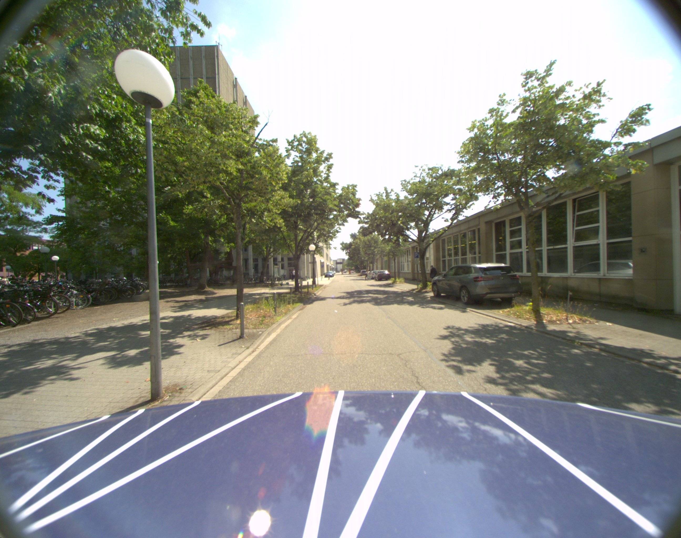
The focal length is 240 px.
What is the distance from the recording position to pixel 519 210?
23.5ft

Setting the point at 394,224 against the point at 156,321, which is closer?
the point at 156,321

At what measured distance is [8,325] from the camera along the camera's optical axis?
6.66 meters

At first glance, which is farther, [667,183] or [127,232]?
[127,232]

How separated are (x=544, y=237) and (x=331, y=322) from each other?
10138mm

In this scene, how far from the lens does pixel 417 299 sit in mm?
13158

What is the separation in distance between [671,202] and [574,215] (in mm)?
2912

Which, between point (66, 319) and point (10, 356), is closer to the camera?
point (10, 356)

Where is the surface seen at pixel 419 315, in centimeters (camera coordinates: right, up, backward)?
(283, -157, -865)

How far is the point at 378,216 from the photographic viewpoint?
639 inches

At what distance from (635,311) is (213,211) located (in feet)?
42.8

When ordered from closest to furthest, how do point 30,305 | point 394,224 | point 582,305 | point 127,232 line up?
1. point 30,305
2. point 582,305
3. point 394,224
4. point 127,232

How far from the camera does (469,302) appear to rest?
30.8ft

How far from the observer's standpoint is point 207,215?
8141 mm

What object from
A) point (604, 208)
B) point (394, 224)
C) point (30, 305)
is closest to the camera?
point (30, 305)

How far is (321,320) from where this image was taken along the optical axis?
826cm

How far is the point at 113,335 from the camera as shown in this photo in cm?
613

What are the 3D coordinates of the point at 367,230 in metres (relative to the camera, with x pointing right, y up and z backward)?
(1.79, 2.80, -16.35)

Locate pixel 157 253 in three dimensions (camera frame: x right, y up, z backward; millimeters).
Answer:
(-18355, 1827, -23801)

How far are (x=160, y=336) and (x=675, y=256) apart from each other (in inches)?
541

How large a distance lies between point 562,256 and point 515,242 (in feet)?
7.47

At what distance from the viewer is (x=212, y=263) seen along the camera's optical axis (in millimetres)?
25726

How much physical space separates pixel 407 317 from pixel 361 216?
10.3 m
